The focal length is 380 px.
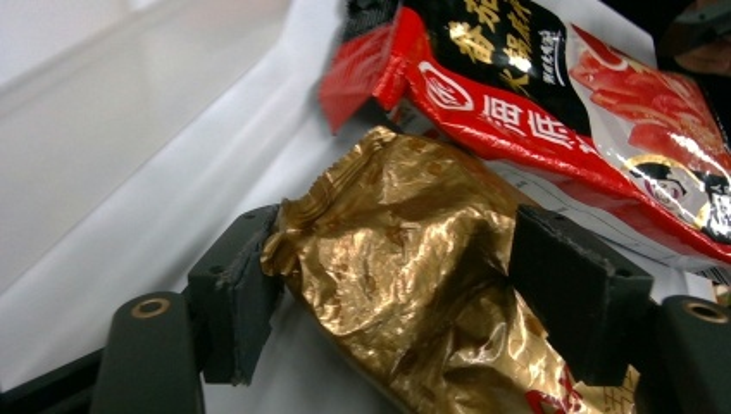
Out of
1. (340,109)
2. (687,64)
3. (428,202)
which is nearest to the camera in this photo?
(428,202)

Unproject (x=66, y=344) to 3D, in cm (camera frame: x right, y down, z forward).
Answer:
(-6.8, 3.1, 8.4)

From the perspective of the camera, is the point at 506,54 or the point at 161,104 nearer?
the point at 161,104

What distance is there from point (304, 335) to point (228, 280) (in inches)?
1.90

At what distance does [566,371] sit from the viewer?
0.274 feet

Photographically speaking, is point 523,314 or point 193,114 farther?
point 193,114

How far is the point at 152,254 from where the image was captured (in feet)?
0.328

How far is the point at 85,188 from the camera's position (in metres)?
0.086

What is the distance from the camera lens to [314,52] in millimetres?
165

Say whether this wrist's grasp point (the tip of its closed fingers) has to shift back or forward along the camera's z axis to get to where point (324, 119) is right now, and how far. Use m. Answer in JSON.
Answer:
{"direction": "forward", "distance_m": 0.034}

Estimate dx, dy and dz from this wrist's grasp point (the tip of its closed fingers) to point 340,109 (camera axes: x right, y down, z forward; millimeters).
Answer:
(-18, -41, 16)

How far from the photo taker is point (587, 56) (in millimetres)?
197

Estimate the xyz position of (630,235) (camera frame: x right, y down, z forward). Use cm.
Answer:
(11.4, 1.2, 16.0)

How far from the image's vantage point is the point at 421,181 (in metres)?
0.111

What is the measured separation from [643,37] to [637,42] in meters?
0.023

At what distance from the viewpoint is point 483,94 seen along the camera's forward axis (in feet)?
0.514

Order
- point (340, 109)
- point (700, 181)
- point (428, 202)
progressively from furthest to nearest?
1. point (700, 181)
2. point (340, 109)
3. point (428, 202)

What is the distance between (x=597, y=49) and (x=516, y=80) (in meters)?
0.063

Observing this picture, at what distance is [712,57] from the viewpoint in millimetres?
244

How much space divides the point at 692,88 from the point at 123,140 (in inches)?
10.56

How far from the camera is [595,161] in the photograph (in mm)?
148

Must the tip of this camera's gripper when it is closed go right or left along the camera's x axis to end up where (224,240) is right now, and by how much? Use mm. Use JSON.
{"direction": "left", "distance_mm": 38}

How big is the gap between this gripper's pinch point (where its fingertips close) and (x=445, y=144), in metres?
0.037

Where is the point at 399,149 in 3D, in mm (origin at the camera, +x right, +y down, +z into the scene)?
(10, -18, 117)

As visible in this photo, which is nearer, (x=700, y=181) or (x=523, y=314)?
(x=523, y=314)

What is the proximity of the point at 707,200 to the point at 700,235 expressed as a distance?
0.020 m
